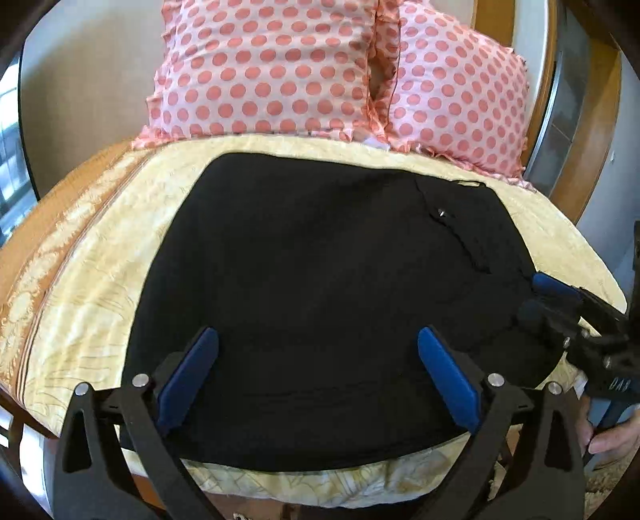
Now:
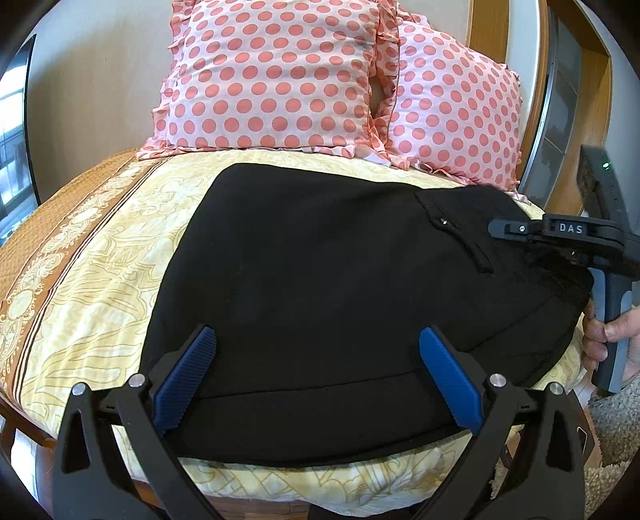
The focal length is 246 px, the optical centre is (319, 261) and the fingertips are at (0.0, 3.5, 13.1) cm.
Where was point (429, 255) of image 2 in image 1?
[423, 246]
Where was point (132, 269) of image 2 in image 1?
[120, 267]
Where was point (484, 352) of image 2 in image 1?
[478, 353]
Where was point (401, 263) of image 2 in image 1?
[393, 254]
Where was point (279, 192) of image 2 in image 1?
[270, 182]
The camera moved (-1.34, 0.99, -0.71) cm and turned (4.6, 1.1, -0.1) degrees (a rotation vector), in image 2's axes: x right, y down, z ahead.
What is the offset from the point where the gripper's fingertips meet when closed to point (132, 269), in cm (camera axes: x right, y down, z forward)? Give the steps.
In image 1: (120, 267)
Lens distortion: too large to triangulate
Estimated depth: about 14.7 cm
Right of the camera: about -14.3 cm
Down from the camera: about 0.6 cm
From the fingertips = (right, down, depth) - fingertips = (-14.3, 0.6, 14.7) - (0.0, 3.5, 13.1) = (-14.3, -2.9, 1.6) cm
Would closing now pinch that exact spot? no
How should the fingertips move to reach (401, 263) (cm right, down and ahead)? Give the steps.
In image 1: (393, 254)
Lens distortion: too large to triangulate
Estimated depth: about 15.9 cm
Right of the camera: about 5.5 cm
Down from the camera: about 0.1 cm
From the fingertips = (right, down, depth) - fingertips = (5.5, 0.1, 15.9) - (0.0, 3.5, 13.1) = (5.5, -3.4, 2.8) cm
Would closing now pinch that exact spot? no
